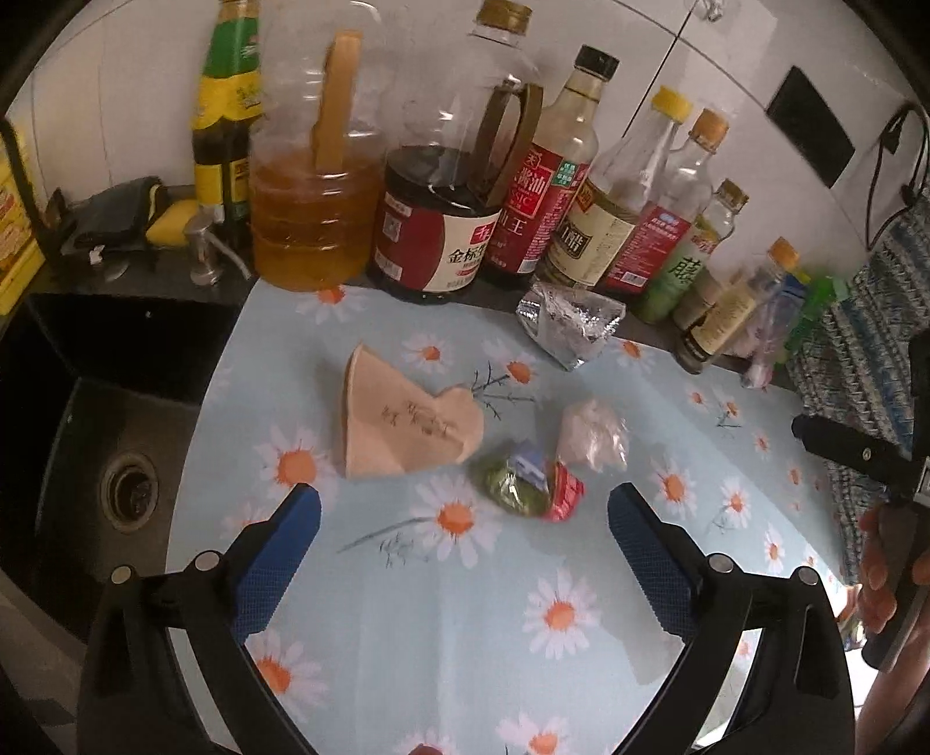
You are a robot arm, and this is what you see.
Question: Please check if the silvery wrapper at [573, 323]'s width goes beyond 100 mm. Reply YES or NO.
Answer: NO

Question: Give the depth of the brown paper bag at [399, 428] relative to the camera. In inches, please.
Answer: roughly 7.9 in

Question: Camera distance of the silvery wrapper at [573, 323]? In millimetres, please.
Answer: roughly 278 mm

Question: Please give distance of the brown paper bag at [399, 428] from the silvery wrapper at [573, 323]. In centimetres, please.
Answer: roughly 16.4 cm

